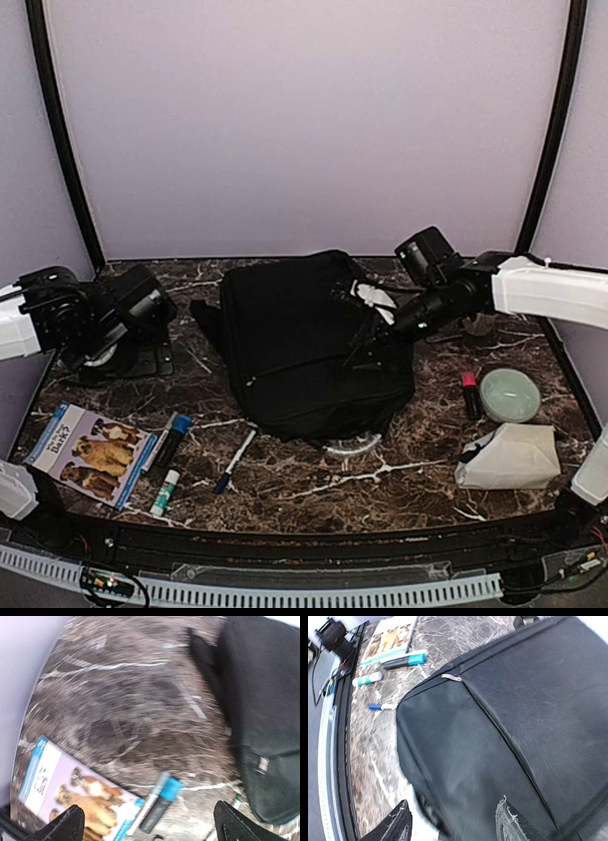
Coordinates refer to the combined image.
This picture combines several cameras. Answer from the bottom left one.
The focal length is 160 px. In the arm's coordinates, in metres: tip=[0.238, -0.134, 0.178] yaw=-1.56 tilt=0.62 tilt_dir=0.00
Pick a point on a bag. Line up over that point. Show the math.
Bag: pixel (262, 710)
Going straight down, the gripper lands at: (148, 782)
Offset right in the image ~ 0.186 m
Offset up in the image ~ 0.104 m
Image right, in the arm's axes = (cos(yaw), sin(yaw)) = (cos(-1.56), sin(-1.56)) = (0.011, -1.000)
Image up, in the arm's axes = (-sin(yaw), cos(yaw)) = (1.000, 0.011)
Move = offset right * image right + offset up * image up = 0.186 * (0.011, -1.000) + 0.104 * (1.000, 0.011) = (0.106, -0.185) m
Target = tip + move = (0.238, -0.134) + (0.106, -0.185) = (0.344, -0.319) m
Distance to move = sqrt(0.106**2 + (-0.185)**2) = 0.213 m
Already lined up (within 0.02 m)? 0.213 >= 0.02, so no
